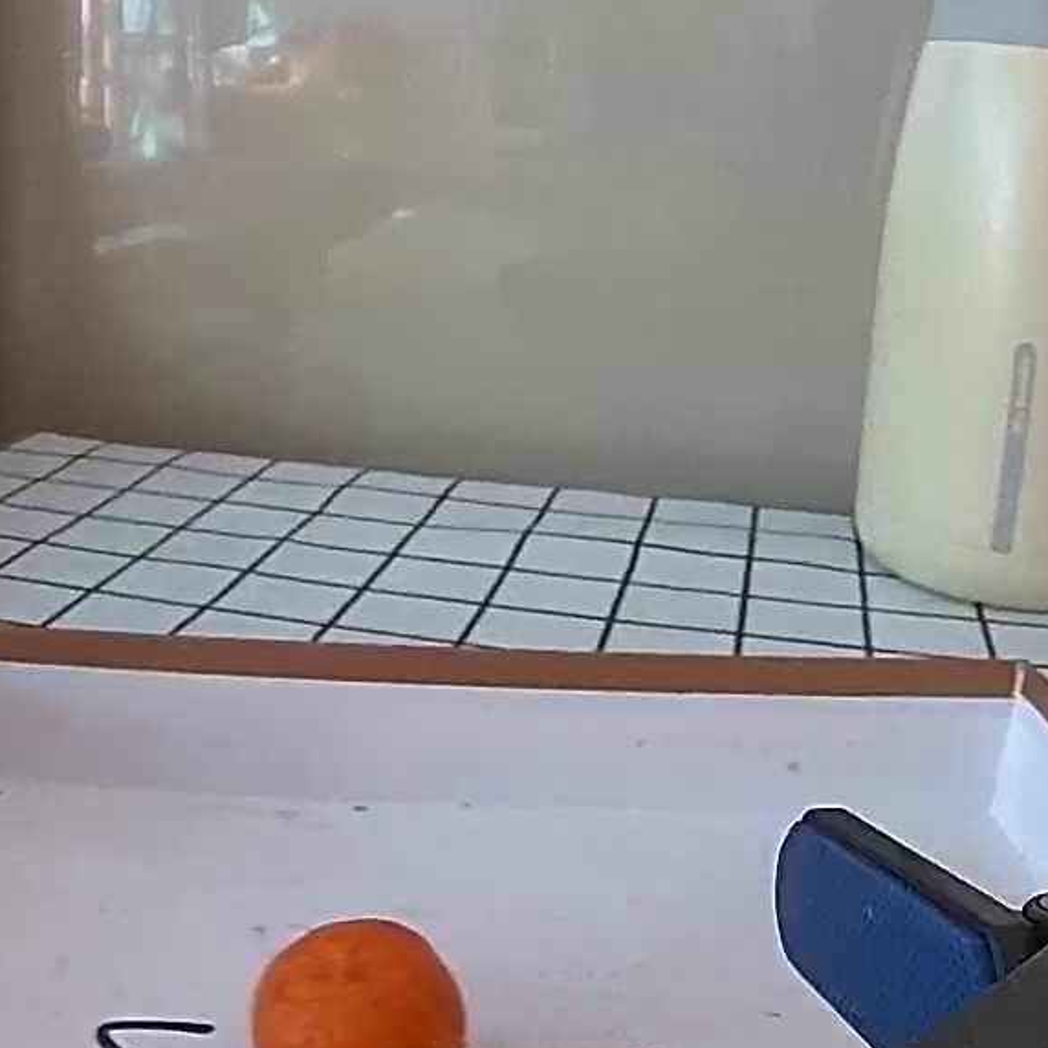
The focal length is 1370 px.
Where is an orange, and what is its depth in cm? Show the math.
Pixel: (358, 1014)
Opposite edges: (253, 1023), (464, 1023)
Apparent span = 464 - 253 = 211 px
Actual span ≈ 3.7 cm
Depth = focal length * actual span / apparent span = 1370 * 3.7 / 211 = 24.0 cm
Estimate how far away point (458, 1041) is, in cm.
23.2
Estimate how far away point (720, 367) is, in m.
0.637
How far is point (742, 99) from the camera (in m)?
0.603
